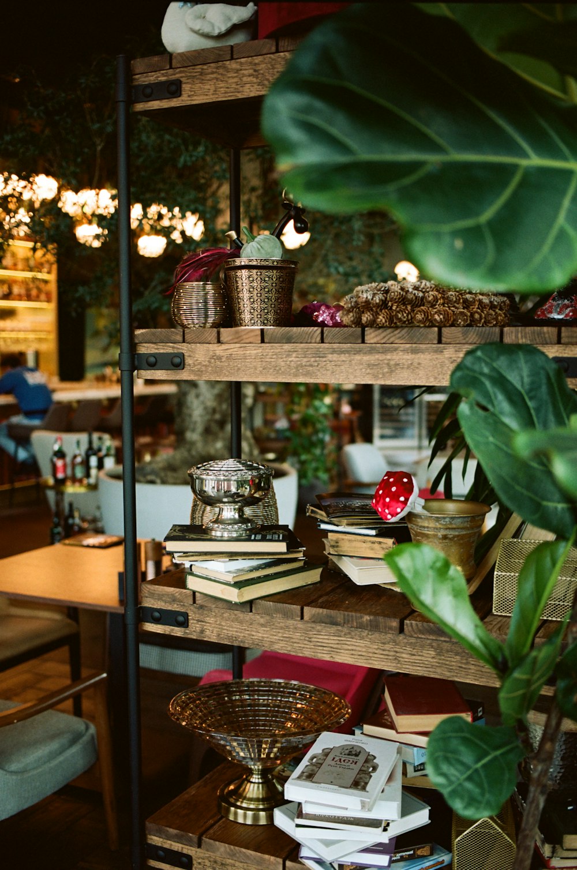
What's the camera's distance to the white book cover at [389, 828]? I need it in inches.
80.3in
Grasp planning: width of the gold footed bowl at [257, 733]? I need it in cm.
26.1cm
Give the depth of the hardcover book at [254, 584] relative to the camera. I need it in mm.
2059mm
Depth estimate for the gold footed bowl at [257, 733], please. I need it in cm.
219.9cm
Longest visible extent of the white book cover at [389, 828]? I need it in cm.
21.8cm
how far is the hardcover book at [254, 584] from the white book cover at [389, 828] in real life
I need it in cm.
45.0cm
